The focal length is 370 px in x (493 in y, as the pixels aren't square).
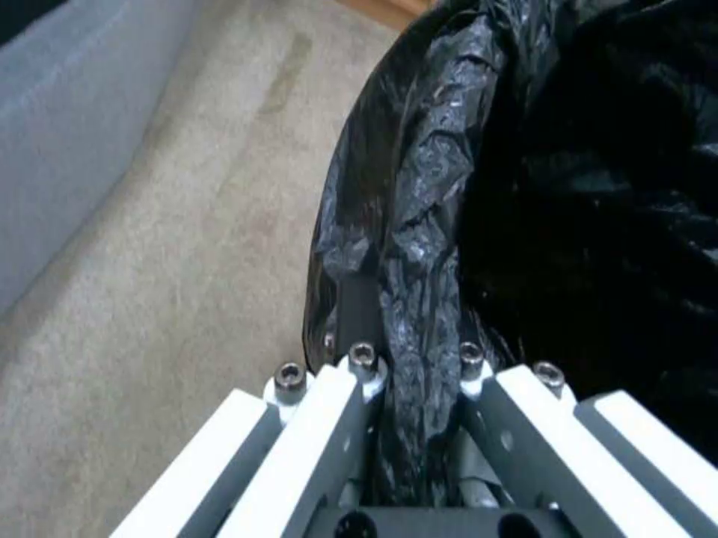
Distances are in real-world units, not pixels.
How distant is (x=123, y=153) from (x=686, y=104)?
61.1 cm

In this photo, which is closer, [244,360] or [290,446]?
[290,446]

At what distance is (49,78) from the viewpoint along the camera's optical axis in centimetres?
36.7

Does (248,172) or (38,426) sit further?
(248,172)

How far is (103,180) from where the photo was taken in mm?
496

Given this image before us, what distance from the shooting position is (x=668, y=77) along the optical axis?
16.9cm

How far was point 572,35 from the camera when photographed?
158 millimetres

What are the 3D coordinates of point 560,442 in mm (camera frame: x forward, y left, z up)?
(67, -36, -24)

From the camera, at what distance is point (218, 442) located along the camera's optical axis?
2.82 inches

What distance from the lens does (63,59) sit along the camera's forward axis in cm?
38.1

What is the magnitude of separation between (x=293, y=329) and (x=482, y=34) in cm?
41.9

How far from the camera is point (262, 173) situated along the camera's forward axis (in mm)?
623

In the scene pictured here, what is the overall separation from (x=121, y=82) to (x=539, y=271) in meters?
0.534

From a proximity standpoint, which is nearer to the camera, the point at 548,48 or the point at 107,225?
the point at 548,48

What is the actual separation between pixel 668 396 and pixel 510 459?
179 mm

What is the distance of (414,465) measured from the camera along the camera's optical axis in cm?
8.4

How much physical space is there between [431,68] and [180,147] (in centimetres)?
57.9

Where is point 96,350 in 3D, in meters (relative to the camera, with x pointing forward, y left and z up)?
(0.416, 0.301, -0.070)

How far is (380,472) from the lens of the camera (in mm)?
87

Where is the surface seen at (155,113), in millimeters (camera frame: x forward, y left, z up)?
(615, 344, 196)

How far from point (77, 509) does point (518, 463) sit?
42.8 centimetres

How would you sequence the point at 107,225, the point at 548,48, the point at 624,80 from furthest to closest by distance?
the point at 107,225, the point at 624,80, the point at 548,48

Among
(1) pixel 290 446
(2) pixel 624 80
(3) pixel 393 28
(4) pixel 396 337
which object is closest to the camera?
(1) pixel 290 446
